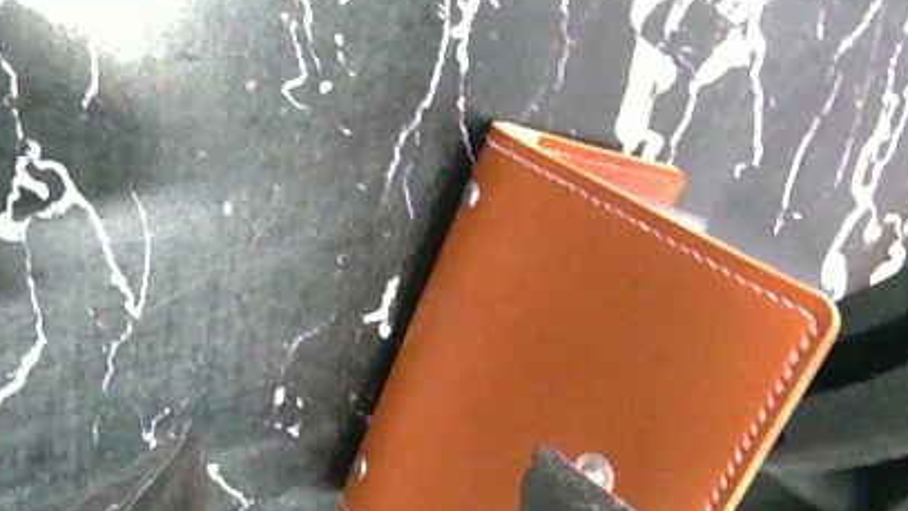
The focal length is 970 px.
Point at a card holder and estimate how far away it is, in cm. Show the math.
Location: (607, 342)
Edge pixels: (412, 321), (732, 508)
Size in the image = √((732 − 412)² + (508 − 321)²) = 371 px
Actual size ≈ 8.1 cm
Depth = focal length × actual size ÷ size in the image = 970 × 8.1 ÷ 371 = 21.2 cm
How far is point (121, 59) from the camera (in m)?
0.157
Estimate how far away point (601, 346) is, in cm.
19.4
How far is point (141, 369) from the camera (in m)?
0.193
